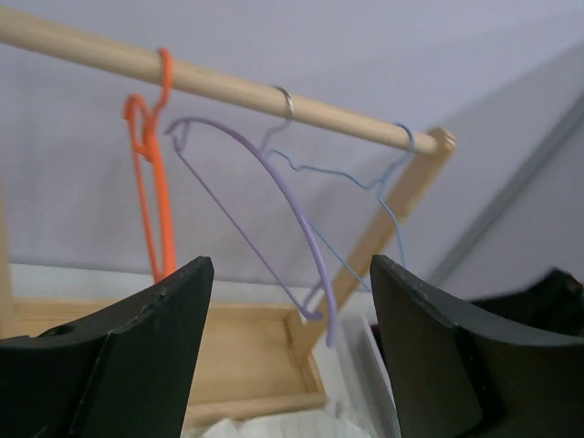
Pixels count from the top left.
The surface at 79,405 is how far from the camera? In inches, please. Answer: Roughly 2.4 inches
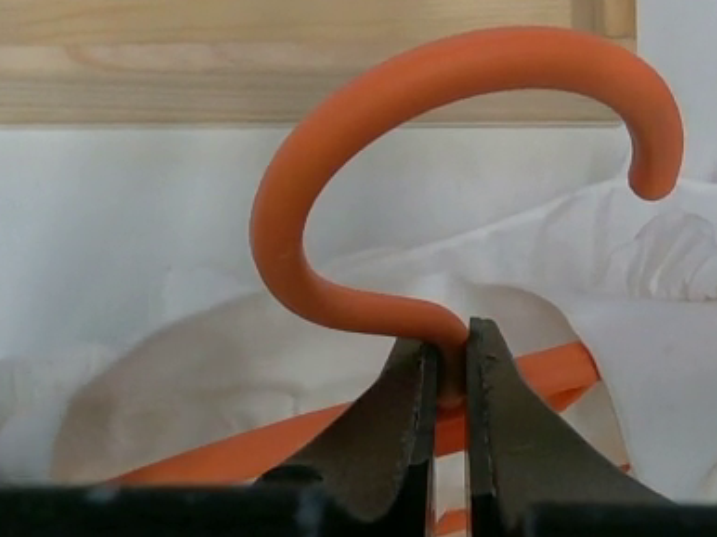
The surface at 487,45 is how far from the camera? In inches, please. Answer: Roughly 3.7 inches
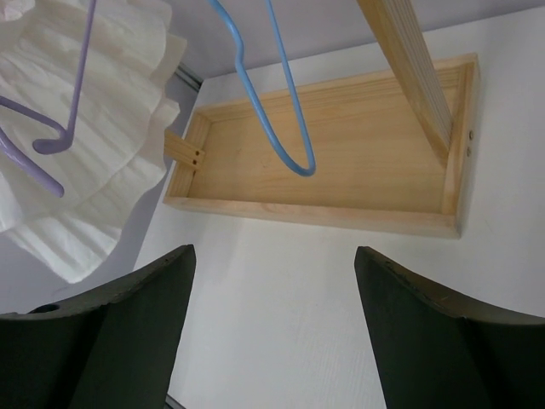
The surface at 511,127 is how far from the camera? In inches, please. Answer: Roughly 14.8 inches
